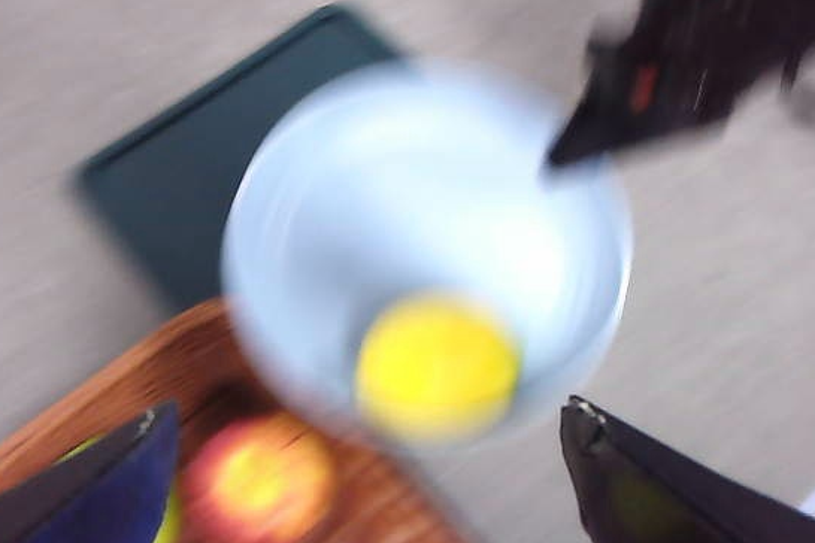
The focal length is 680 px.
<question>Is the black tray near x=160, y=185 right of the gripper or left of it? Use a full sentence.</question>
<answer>To center on the black tray, the arm must translate left.</answer>
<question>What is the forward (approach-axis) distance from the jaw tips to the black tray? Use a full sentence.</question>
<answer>The forward offset of the black tray from the gripper's fingertips along the tool axis is 38.9cm.</answer>
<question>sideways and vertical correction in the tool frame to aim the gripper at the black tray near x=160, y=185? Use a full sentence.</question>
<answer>In the end effector's frame, pointing the fingers straight at the black tray near x=160, y=185 calls for a shift of 15.9cm to the left and 3.7cm down.</answer>
